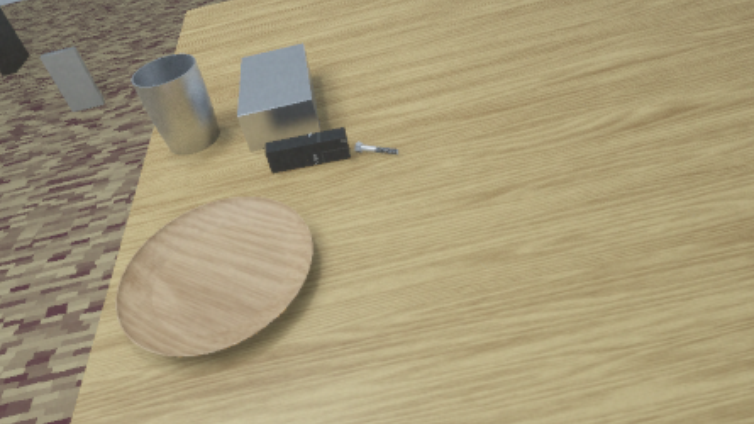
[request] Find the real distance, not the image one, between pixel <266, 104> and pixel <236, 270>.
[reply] 182 mm
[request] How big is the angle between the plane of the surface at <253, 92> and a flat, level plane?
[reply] 0°
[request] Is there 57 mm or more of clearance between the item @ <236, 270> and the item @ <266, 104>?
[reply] yep
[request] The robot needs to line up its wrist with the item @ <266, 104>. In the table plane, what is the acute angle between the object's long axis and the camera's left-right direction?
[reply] 80°
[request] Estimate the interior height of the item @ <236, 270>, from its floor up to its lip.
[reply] 12 mm
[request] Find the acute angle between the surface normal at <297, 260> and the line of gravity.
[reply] 22°
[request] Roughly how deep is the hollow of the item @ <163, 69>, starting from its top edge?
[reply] 83 mm
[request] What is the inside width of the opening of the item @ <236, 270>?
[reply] 155 mm
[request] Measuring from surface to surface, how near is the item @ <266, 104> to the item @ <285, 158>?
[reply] 28 mm
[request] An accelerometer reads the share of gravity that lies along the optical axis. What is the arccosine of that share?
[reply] 47°
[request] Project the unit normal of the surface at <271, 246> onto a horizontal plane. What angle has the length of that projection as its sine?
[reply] 1°
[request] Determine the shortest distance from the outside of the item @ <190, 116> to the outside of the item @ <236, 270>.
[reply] 109 mm
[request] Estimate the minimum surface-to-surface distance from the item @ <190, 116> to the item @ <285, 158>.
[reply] 87 mm
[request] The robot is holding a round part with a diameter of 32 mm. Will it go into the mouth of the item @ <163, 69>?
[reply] yep
